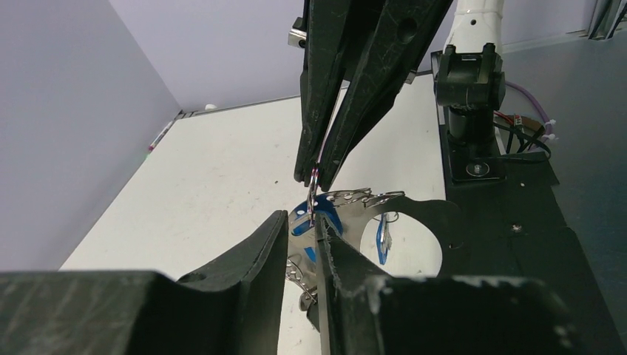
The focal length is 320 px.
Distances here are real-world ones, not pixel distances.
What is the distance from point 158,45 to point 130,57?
0.08 metres

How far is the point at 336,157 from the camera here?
154 millimetres

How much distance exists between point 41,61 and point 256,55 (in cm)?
45.0

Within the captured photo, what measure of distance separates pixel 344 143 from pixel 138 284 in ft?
0.42

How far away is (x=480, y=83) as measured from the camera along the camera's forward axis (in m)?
0.40

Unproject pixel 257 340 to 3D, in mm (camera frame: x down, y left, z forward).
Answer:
(36, 12, 72)

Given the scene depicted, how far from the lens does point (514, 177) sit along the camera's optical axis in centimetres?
43.8

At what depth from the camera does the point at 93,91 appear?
0.74 m

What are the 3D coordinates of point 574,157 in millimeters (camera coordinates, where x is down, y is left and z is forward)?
(-34, -362, 434)

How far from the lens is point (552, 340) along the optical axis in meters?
0.03

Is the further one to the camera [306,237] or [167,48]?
[167,48]

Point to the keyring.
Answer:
(313, 194)

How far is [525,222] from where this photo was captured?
39.0 centimetres

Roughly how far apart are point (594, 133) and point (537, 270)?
25.1 cm

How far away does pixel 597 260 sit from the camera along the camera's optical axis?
338 mm

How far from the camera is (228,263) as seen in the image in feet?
0.28

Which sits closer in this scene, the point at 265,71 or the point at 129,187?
the point at 129,187

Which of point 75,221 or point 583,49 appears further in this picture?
point 75,221
